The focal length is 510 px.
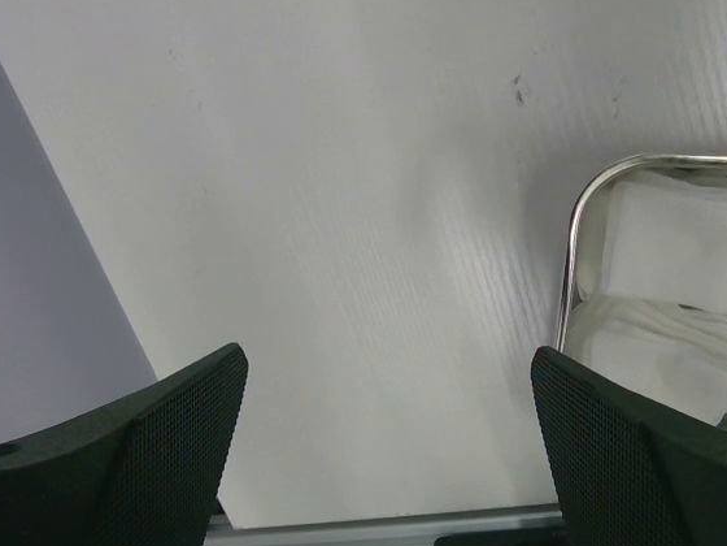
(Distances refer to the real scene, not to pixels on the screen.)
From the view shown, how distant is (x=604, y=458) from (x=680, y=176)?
0.147m

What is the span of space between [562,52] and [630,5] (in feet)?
0.103

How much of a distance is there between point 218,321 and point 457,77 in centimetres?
21.0

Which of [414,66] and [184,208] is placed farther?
[184,208]

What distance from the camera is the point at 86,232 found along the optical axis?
34.6 centimetres

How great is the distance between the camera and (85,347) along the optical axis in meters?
0.376

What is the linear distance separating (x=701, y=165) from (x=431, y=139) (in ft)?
0.395

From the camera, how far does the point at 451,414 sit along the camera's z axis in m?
0.303

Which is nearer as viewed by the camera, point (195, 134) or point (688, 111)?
point (688, 111)

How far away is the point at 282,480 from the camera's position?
36.5 centimetres

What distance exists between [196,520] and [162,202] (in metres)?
0.244

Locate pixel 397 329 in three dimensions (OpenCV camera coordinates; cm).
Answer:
(2.0, 3.3, 29.6)

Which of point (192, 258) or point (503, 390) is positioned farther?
point (192, 258)

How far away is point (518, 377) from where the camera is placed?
28.2cm

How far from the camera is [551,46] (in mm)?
226

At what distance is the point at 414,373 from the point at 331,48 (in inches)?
7.26

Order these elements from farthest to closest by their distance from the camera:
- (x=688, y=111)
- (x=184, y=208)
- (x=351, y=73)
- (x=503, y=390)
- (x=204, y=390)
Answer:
(x=184, y=208) > (x=503, y=390) > (x=351, y=73) > (x=688, y=111) > (x=204, y=390)

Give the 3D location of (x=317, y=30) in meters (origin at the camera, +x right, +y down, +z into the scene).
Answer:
(-0.023, -0.121, 0.256)

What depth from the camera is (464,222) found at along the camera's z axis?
26.4 centimetres

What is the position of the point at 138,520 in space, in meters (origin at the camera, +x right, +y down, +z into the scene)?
(-0.039, 0.043, 0.088)

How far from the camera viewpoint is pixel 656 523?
0.077 m

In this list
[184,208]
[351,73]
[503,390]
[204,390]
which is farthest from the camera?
[184,208]

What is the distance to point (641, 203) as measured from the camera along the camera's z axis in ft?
0.641
